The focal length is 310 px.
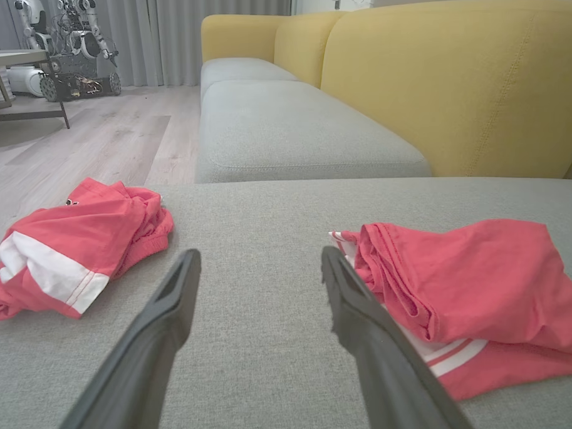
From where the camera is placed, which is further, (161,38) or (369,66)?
(161,38)

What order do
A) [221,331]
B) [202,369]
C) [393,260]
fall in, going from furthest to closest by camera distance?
[393,260]
[221,331]
[202,369]

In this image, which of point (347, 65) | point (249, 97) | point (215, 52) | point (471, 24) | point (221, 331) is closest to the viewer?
point (221, 331)

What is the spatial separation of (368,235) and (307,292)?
78mm

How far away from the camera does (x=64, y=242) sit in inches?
9.89

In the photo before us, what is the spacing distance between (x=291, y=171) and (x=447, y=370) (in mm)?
513

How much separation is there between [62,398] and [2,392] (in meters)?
0.048

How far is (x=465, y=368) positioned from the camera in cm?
22.8

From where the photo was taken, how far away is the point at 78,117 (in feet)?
7.087

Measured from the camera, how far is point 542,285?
0.877 feet

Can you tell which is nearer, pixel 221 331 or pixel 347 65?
pixel 221 331

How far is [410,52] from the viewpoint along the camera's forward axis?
3.030 ft

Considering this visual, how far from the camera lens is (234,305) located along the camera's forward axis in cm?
26.8

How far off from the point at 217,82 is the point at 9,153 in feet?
3.934

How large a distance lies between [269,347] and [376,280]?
0.342 ft

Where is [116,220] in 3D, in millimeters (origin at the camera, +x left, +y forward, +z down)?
(160, 275, 6)

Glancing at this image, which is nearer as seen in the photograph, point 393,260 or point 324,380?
point 324,380

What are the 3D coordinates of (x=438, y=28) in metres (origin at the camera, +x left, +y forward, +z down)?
(-0.391, 0.827, -0.478)

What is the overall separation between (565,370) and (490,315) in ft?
0.260

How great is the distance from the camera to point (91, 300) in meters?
0.237

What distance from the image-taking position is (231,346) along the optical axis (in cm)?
23.5

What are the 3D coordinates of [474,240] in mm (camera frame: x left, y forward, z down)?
(-169, 285, 24)

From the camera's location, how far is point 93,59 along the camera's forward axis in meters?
2.796
